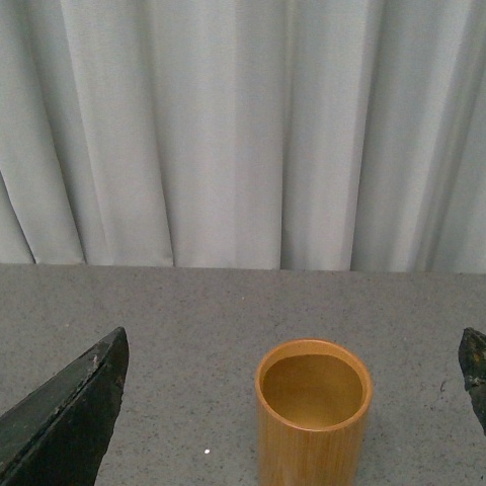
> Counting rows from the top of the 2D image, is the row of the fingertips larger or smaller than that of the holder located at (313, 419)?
smaller
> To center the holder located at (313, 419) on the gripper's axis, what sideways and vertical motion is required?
4.3 cm to the right, 22.7 cm down
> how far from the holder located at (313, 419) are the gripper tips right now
27.3 cm
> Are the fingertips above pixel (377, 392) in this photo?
yes
